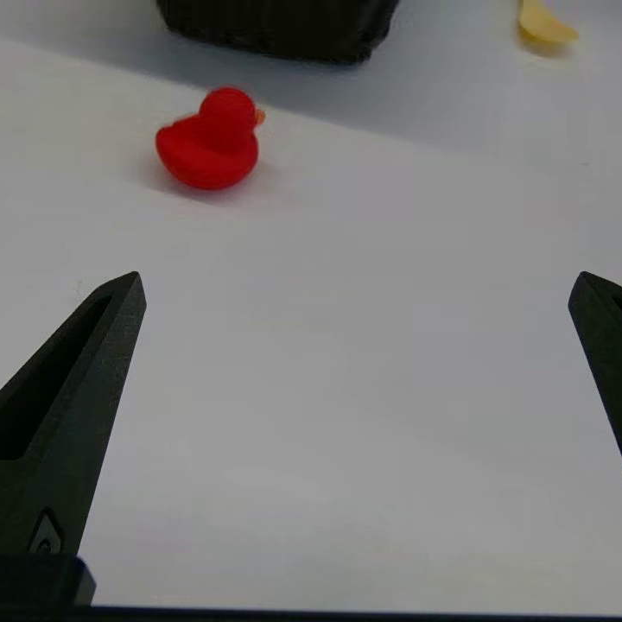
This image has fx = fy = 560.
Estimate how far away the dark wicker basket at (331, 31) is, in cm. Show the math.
Physical size ≈ 13.3 cm
Opposite edges: (174, 31), (388, 31)
Size in the image = 388 - 174 = 214 px
Distance = focal length · physical size / size in the image = 560 · 13.3 / 214 = 34.8 cm
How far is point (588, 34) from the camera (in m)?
0.43
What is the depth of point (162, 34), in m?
0.35
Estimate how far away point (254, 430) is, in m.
0.21
